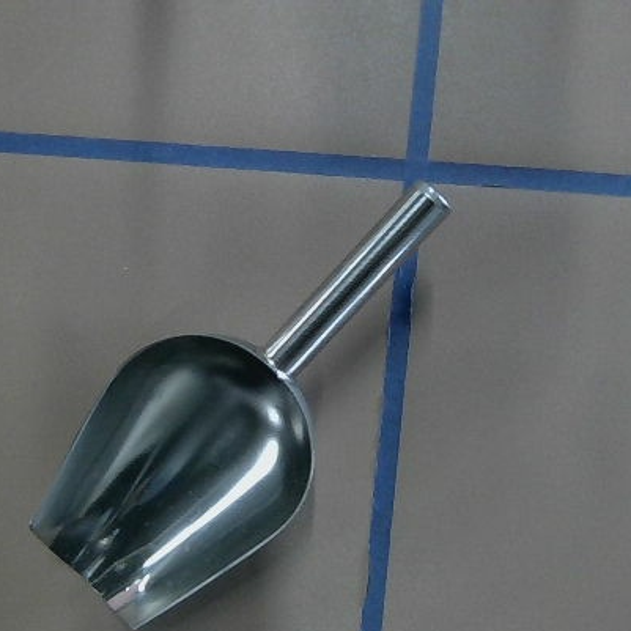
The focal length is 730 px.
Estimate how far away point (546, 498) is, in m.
0.337
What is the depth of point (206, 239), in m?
0.346
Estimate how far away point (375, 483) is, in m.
0.343
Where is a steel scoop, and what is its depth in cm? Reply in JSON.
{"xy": [189, 464], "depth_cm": 32.2}
